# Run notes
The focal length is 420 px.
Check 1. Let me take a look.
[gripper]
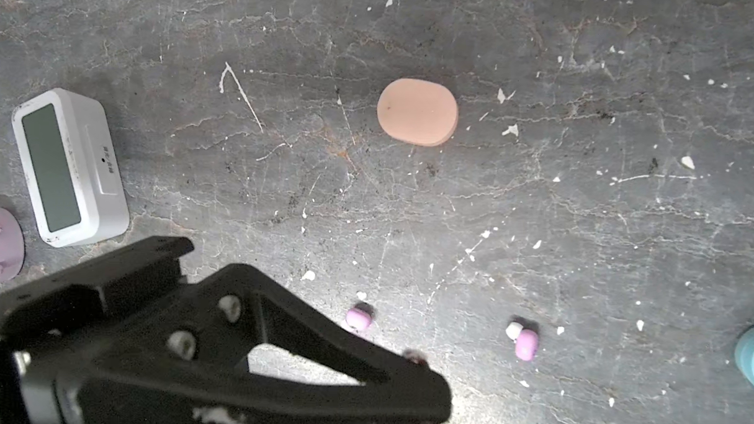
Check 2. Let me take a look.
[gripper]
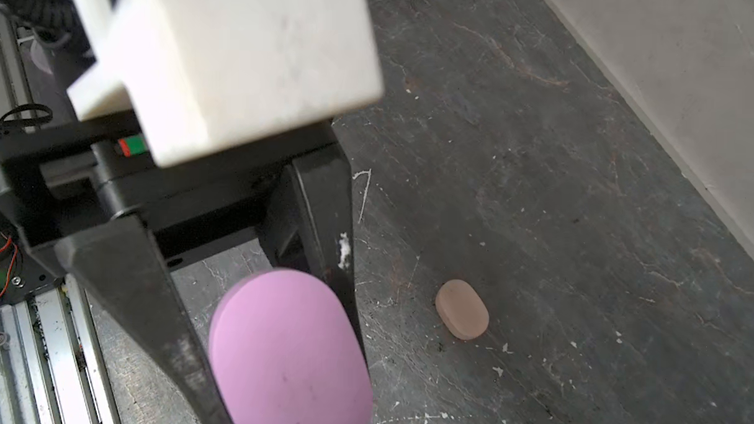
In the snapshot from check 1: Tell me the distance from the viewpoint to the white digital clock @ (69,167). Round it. approx. 0.40 m
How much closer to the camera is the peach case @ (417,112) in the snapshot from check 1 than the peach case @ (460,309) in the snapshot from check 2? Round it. 0.12 m
